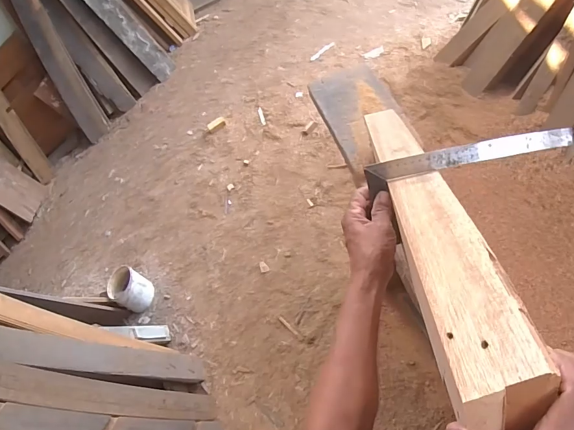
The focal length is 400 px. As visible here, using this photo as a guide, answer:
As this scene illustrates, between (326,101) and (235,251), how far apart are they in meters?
0.994

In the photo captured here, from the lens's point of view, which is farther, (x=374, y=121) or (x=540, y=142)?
(x=374, y=121)

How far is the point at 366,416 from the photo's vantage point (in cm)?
41.8

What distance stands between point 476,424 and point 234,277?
1.655 m

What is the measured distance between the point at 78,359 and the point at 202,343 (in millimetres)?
632

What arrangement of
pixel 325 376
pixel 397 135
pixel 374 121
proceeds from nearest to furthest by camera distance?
pixel 325 376
pixel 397 135
pixel 374 121

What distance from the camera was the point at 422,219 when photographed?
15.94 inches

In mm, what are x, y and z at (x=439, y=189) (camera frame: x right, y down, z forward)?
(179, -33, 453)

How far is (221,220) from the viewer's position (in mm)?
1966

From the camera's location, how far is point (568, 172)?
1057 millimetres

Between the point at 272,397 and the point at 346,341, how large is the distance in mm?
1119

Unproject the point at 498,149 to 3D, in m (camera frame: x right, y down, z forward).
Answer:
(0.278, -0.098, 0.484)

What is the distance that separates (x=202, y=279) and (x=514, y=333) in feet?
5.548

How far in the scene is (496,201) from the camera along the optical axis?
1.360 meters

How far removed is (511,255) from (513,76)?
0.778 meters

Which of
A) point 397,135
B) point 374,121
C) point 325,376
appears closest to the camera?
point 325,376

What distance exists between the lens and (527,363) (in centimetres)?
20.4

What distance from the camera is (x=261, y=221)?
1.885 meters

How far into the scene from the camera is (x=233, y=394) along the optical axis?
1.476m

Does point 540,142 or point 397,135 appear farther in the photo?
point 397,135

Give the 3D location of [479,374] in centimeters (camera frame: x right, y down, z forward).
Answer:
(11.8, 9.9, 21.4)

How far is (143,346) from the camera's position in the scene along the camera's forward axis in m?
1.421
